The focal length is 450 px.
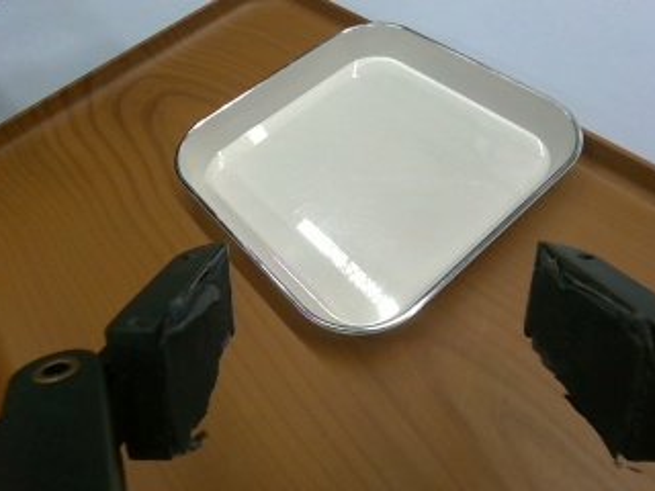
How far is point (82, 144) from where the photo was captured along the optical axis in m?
0.273

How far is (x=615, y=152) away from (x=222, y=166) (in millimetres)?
188

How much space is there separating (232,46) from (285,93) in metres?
0.082

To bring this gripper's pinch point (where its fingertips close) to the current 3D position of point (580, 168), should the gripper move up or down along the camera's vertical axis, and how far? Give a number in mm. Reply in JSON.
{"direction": "up", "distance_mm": 42}

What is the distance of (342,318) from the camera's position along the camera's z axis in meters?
0.183

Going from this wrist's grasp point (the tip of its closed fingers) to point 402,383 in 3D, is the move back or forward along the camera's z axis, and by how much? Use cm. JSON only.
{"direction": "forward", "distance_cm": 5.3}

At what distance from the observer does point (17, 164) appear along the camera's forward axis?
27.4 cm

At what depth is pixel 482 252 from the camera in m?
0.186

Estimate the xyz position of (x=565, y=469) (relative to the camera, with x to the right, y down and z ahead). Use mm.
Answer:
(78, 73, 141)

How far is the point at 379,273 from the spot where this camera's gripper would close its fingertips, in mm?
79

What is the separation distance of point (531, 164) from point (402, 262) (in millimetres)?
79

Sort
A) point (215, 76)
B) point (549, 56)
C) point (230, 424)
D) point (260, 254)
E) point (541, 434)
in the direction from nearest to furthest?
point (541, 434) → point (230, 424) → point (260, 254) → point (549, 56) → point (215, 76)

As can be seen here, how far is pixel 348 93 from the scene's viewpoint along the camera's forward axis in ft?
0.832

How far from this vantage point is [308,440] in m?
0.161

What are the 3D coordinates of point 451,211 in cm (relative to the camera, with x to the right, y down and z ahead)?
(5.6, -1.5, 20.0)

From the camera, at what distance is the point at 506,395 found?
0.156 metres

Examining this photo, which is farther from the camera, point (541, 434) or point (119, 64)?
point (119, 64)

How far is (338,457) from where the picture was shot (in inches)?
6.17

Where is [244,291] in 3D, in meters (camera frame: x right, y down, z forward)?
(-0.036, 0.020, 0.199)

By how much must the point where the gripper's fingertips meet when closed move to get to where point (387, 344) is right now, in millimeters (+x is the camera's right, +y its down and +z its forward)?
(11, 32, 62)

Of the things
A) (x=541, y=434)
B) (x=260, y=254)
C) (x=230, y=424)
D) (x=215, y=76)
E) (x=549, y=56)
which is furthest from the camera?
(x=215, y=76)

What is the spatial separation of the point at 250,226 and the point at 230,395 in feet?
0.261

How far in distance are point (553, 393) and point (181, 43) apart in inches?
12.09

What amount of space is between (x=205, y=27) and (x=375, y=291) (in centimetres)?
24.1

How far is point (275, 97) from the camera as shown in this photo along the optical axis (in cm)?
24.6

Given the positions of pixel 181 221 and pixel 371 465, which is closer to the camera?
pixel 371 465

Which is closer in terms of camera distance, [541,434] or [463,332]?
[541,434]
